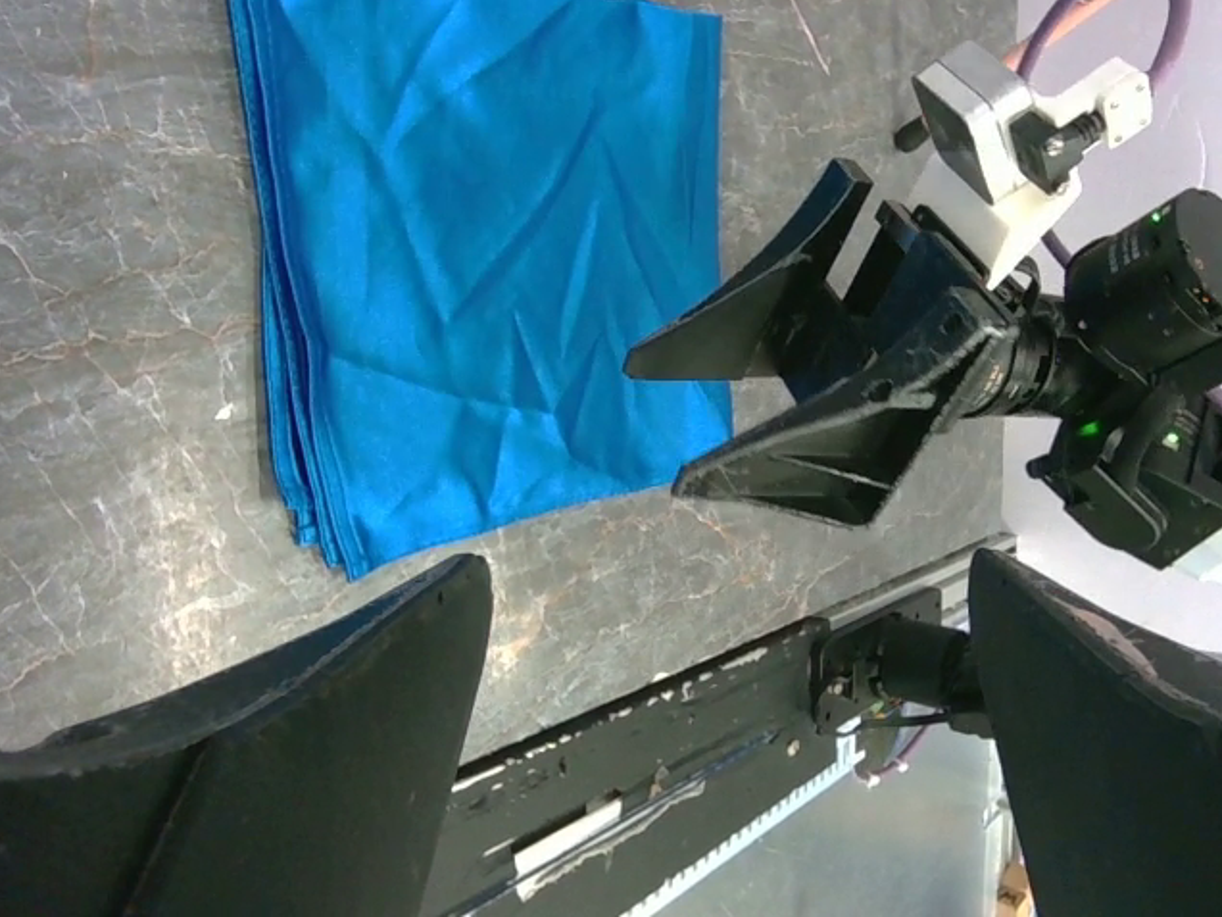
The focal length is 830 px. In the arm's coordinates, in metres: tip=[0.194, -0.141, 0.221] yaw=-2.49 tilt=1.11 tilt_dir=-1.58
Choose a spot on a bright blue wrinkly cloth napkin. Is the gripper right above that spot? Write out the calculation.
Bright blue wrinkly cloth napkin: at (481, 127)
Going straight down, the gripper lands at: (241, 477)
Error right in the picture ≈ 0.101 m
Error up in the picture ≈ 0.138 m
Picture right, in the arm's axes = (cos(yaw), sin(yaw)) = (cos(-2.49), sin(-2.49)) = (-0.795, -0.606)
Picture up, in the arm's axes = (-sin(yaw), cos(yaw)) = (0.606, -0.795)
Move = error right × picture right + error up × picture up = 0.101 × (-0.795, -0.606) + 0.138 × (0.606, -0.795) = (0.003, -0.171) m
New position = tip + move = (0.194, -0.141) + (0.003, -0.171) = (0.197, -0.312) m
Length of the move = √(0.003² + (-0.171)²) = 0.171 m
Lined up (within 0.02 m)? 0.171 ≥ 0.02, so no
